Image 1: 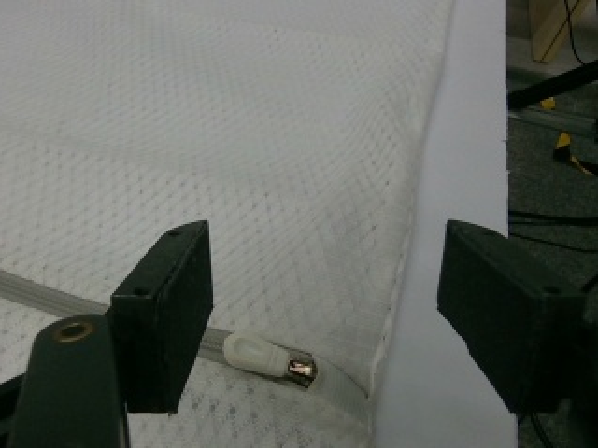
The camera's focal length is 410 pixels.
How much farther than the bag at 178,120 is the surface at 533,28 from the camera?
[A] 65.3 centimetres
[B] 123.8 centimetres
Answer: B
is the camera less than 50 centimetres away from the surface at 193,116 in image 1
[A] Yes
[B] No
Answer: A
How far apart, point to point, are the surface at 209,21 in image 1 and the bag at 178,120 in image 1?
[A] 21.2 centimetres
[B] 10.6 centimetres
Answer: B
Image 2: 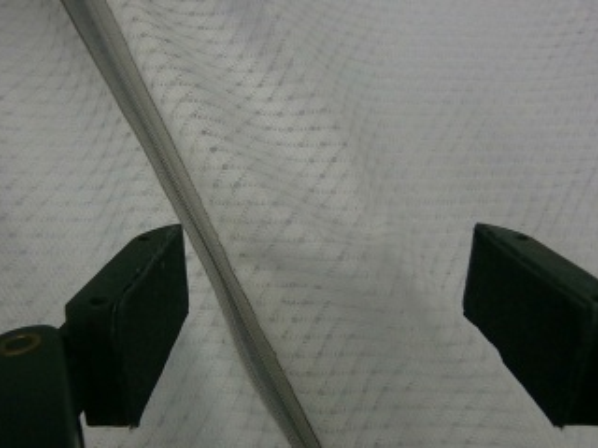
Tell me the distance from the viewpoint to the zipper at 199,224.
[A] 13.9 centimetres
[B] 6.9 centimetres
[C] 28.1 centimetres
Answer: A
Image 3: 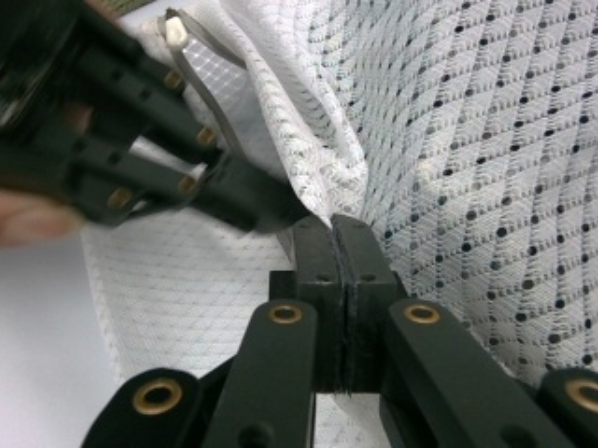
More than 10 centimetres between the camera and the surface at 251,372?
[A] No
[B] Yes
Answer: A
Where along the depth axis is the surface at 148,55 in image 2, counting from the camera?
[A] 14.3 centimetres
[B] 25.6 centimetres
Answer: A
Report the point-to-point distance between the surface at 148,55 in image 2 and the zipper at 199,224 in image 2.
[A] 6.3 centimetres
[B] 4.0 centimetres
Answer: A
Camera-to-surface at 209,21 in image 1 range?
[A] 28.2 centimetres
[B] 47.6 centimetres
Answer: A
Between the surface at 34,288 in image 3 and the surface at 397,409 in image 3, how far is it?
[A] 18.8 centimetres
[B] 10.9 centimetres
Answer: A
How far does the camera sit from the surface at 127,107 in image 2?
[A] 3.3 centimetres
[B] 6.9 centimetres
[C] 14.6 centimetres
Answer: C
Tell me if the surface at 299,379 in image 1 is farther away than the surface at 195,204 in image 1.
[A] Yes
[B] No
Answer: B
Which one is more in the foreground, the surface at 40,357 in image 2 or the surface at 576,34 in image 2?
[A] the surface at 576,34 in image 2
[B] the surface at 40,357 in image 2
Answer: B
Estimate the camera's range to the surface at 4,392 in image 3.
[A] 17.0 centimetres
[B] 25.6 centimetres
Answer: A
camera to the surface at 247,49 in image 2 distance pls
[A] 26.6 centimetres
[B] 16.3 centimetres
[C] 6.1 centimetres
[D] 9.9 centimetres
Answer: B
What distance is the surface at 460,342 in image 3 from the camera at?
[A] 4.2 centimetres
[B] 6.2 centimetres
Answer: B
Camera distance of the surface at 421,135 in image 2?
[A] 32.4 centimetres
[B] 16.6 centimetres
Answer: B
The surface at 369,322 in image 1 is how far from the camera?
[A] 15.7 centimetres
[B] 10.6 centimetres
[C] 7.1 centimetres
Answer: A
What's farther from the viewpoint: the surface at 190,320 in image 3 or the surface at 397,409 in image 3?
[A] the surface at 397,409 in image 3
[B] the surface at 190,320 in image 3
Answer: B
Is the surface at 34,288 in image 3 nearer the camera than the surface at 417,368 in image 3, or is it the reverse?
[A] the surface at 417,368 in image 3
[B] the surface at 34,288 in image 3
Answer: A
